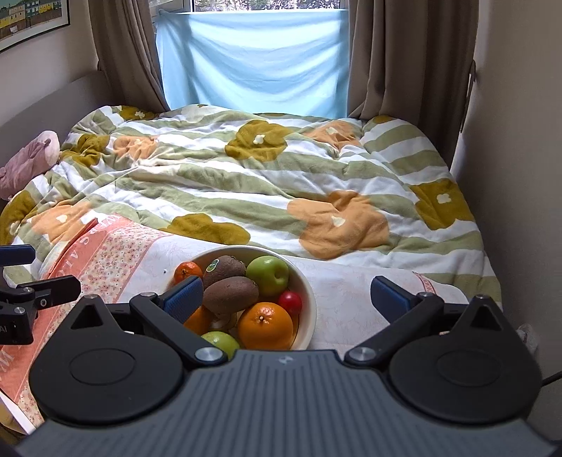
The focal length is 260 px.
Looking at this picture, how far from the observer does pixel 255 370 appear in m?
0.05

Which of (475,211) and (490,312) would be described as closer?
(490,312)

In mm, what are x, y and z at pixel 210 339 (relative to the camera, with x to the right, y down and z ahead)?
(-75, 125, 238)

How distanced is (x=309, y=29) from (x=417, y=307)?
1.44 m

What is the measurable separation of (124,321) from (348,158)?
2.840ft

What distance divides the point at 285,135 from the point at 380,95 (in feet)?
1.57

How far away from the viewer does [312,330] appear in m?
0.27

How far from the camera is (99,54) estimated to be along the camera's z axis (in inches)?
44.19

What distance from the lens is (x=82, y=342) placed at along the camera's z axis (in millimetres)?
48

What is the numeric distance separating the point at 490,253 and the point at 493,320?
1.02 metres

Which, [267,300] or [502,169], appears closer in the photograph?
[267,300]

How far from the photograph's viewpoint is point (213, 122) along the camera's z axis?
1105 millimetres

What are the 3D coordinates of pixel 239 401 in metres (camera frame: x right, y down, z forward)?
(-0.009, 0.037, 0.042)

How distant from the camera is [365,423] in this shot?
0.04 m

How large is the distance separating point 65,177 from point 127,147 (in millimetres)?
316

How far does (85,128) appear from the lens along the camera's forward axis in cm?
102.3

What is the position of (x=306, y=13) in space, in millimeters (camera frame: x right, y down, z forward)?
(113, -1038, 1046)

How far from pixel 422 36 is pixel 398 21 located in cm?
13.1

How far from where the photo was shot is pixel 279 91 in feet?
4.46

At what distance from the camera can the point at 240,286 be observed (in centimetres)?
27.6

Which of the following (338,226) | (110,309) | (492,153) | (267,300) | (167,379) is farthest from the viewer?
(492,153)

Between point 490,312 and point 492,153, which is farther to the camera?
point 492,153

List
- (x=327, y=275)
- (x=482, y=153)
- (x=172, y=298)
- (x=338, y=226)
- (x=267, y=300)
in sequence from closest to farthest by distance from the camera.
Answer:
1. (x=172, y=298)
2. (x=267, y=300)
3. (x=327, y=275)
4. (x=338, y=226)
5. (x=482, y=153)
